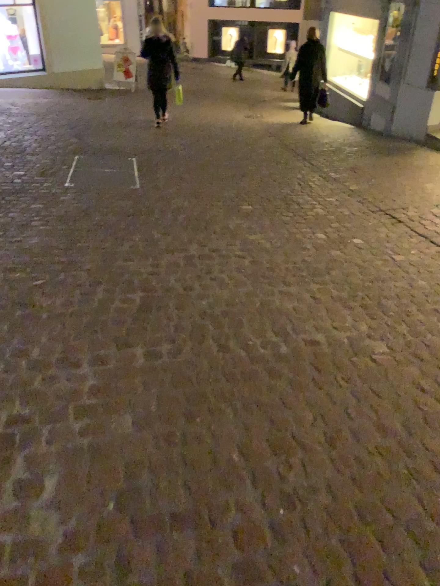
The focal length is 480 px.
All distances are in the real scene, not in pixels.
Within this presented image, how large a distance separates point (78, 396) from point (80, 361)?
0.76 ft

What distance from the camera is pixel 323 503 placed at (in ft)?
4.86

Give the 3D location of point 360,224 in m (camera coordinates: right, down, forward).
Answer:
(1.14, -0.51, 3.92)

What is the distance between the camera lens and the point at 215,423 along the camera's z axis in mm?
1757

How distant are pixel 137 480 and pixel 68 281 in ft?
4.76

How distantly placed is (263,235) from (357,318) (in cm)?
118

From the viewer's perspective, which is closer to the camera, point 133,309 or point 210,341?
point 210,341

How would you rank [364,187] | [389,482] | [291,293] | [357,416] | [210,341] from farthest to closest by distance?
[364,187], [291,293], [210,341], [357,416], [389,482]

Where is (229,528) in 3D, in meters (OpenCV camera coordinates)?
(0.03, 0.69, 1.38)

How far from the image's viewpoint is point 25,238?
3217 millimetres

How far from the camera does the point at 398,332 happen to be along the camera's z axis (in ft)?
8.00

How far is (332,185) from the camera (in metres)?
4.89

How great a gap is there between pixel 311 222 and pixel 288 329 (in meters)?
1.69

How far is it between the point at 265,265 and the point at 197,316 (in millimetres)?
765

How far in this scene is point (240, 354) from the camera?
217 centimetres

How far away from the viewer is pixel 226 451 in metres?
1.64

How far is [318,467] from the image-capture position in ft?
5.29

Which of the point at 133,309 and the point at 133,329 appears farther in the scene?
the point at 133,309

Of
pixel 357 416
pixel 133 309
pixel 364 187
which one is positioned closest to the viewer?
pixel 357 416

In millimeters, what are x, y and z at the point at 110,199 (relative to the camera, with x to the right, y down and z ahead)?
(-916, -735, 4066)

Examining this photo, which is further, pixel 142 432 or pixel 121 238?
pixel 121 238

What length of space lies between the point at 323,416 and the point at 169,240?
6.03 ft

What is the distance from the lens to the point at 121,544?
132cm
